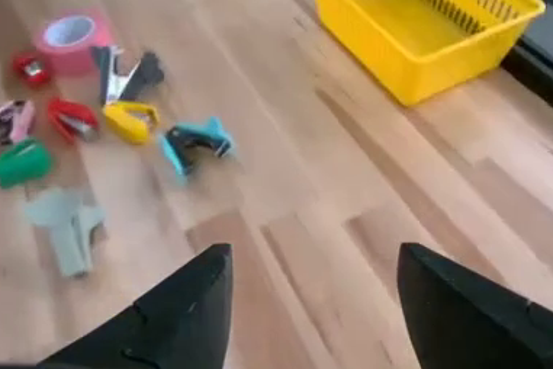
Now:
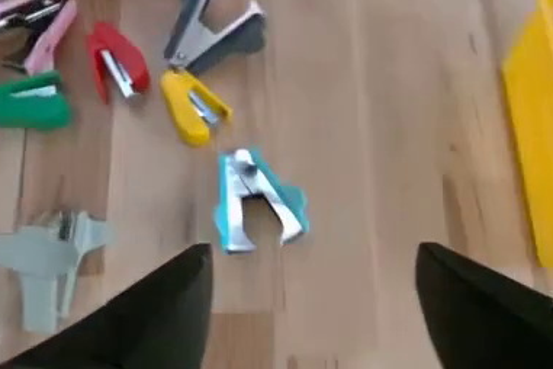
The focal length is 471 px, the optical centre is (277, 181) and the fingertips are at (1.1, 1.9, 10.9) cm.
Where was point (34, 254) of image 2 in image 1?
[52, 209]
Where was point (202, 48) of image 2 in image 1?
[123, 86]
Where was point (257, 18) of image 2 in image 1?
[150, 55]
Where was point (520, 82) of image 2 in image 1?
[332, 20]
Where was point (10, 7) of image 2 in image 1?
out of view
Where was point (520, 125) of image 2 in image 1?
[348, 42]
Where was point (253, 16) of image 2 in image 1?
[147, 54]
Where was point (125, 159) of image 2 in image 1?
[97, 169]
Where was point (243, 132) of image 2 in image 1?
[169, 121]
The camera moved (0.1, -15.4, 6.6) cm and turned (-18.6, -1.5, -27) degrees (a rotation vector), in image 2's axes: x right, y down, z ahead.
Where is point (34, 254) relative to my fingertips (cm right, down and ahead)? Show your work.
Same point in image 1: (52, 209)
Lens distortion: small
Corrected for the turn = (52, 209) rotated by (18.6, 1.5, 27) degrees = (101, -52)
Shift in y = -52 - 254 = -306 px
Pixels from centre = -52 - 181 = -233 px
Depth = (focal length * move down - pixels from centre * move ahead) / shift = (471 * (-15.4) - (-233) * 6.6) / (-306) = (-7253.4 - (-1537.8)) / (-306) = -5715.6 / (-306) = 18.7 cm
Right of the camera ~ -9.8 cm
Down from the camera ~ 3.0 cm
From the fingertips = (right, down, depth) - fingertips = (-9.8, 3.0, 18.7) - (1.1, 1.9, 10.9) = (-10.9, 1.1, 7.8) cm
Between the fingers? no
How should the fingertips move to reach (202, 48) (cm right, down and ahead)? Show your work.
Same point in image 1: (123, 86)
Lens distortion: small
Corrected for the turn = (123, 86) rotated by (18.6, 1.5, 27) degrees = (221, -154)
Shift in y = -154 - 48 = -202 px
Pixels from centre = -154 - 181 = -335 px
Depth = (focal length * move down - pixels from centre * move ahead) / shift = (471 * (-15.4) - (-335) * 6.6) / (-202) = (-7253.4 - (-2211)) / (-202) = -5042.4 / (-202) = 25.0 cm
Right of the camera = (x - centre x) * depth / focal length = (202 - 277) * 25.0 / 471 = -4.0 cm
Down from the camera = (y - centre y) * depth / focal length = (48 - 181) * 25.0 / 471 = -7.1 cm
From the fingertips = (right, down, depth) - fingertips = (-4.0, -7.1, 25.0) - (1.1, 1.9, 10.9) = (-5.1, -9.0, 14.1) cm
Between the fingers? no
